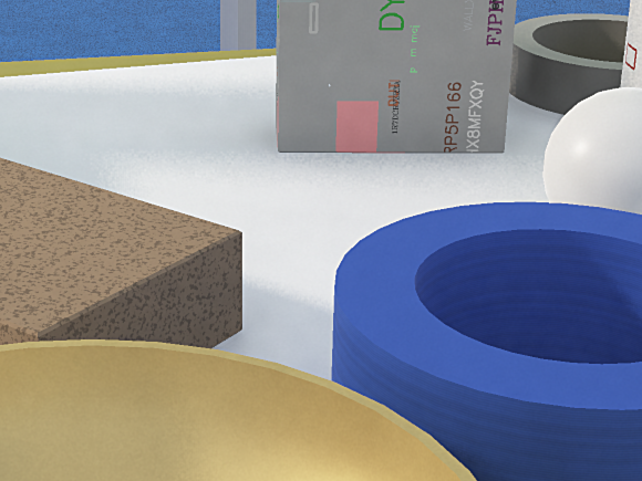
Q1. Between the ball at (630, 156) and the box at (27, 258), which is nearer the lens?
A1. the box

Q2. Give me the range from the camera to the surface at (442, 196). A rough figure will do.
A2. 526 mm

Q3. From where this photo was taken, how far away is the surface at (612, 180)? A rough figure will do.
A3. 449 mm

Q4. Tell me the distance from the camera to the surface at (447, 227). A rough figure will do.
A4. 375 mm

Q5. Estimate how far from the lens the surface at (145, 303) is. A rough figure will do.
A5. 376 mm

